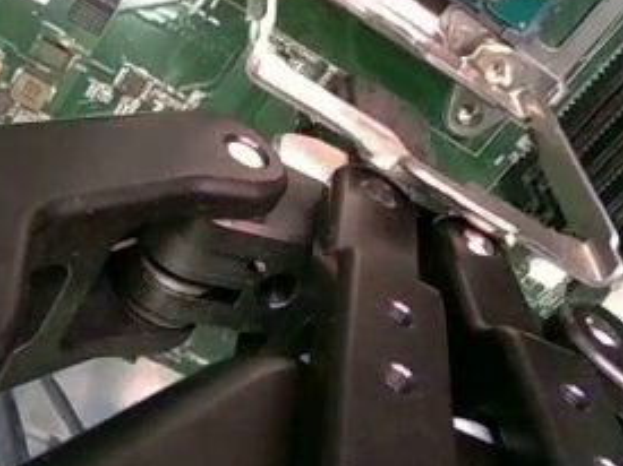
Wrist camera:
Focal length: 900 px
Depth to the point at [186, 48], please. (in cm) 17.5 centimeters
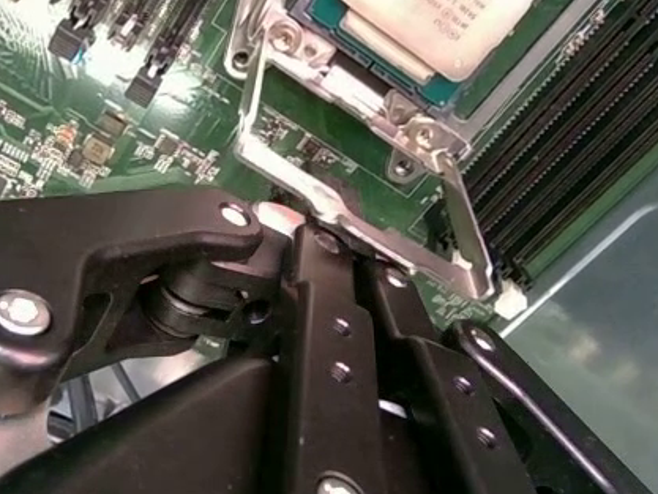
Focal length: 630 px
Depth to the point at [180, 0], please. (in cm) 15.3 centimeters
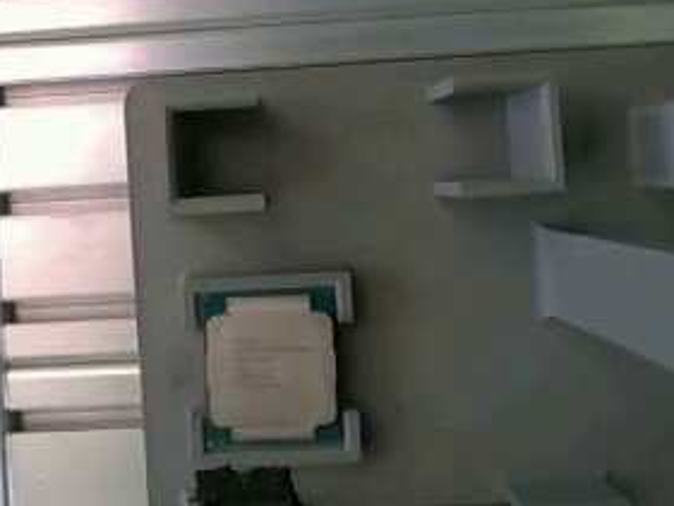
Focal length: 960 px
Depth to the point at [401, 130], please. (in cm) 34.3 centimeters
